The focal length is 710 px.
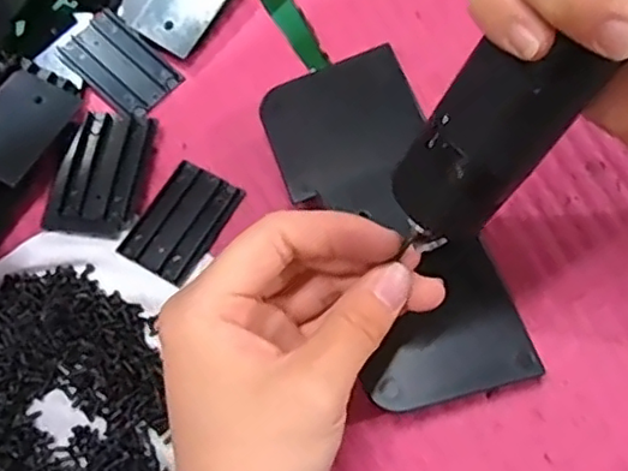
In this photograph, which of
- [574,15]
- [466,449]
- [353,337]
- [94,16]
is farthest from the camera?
[94,16]

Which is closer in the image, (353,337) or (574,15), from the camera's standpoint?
(574,15)

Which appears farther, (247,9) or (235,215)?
(247,9)

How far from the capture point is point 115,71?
0.36 meters

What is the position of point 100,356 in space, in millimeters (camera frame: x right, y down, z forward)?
(-91, 51, 307)

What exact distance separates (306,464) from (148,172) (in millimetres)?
181

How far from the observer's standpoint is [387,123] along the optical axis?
1.137 ft

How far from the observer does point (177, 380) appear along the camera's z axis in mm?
232

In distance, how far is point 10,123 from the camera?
336mm

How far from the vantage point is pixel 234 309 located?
0.769 ft

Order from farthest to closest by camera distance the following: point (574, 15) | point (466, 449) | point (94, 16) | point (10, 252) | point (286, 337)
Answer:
1. point (94, 16)
2. point (10, 252)
3. point (466, 449)
4. point (286, 337)
5. point (574, 15)

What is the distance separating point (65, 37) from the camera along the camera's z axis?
0.36 metres

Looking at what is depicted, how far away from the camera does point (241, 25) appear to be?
370 millimetres

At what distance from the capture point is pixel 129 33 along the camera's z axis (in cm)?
36.1

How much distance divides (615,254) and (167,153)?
0.21 meters

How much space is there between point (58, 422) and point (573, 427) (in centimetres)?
21.6

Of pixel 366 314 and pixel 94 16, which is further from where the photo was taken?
pixel 94 16

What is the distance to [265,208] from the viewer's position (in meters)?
0.34

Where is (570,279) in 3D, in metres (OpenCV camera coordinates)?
(0.114, 0.019, 0.315)

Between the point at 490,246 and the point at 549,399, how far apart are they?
0.233ft

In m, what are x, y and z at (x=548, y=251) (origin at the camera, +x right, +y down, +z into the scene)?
(0.105, 0.007, 0.318)

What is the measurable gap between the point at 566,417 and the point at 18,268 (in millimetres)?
246

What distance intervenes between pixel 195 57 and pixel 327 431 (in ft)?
0.72
